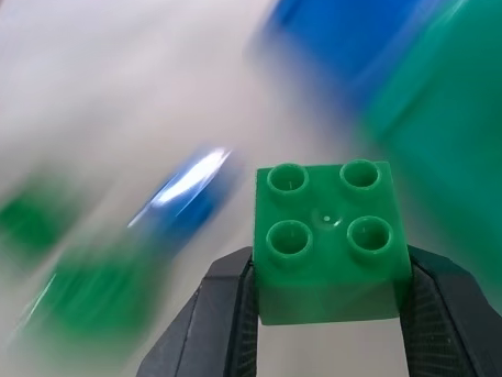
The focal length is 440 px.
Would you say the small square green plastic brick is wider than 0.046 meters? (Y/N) N.
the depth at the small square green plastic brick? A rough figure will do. 0.09 meters.
